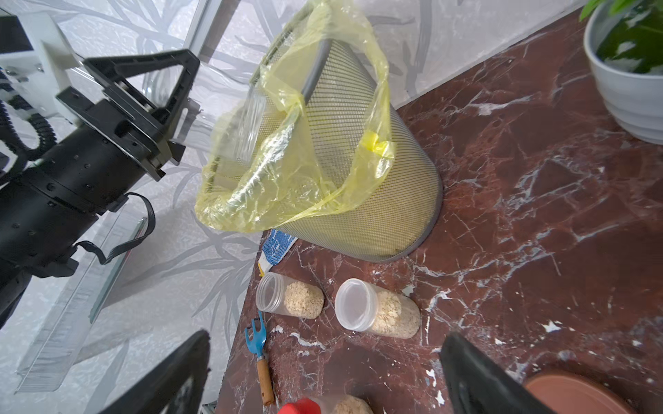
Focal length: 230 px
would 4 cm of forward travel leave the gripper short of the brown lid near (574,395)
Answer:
yes
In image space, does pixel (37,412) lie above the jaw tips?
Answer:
no
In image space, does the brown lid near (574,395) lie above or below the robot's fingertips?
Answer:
below
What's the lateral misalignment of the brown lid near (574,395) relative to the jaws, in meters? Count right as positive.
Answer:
+0.225
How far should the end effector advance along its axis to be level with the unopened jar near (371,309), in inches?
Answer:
4.9
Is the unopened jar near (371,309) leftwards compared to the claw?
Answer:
no
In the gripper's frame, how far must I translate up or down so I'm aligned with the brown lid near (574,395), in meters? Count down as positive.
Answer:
+0.147
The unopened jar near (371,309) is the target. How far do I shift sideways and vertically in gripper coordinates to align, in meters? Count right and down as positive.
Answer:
[+0.052, +0.124]
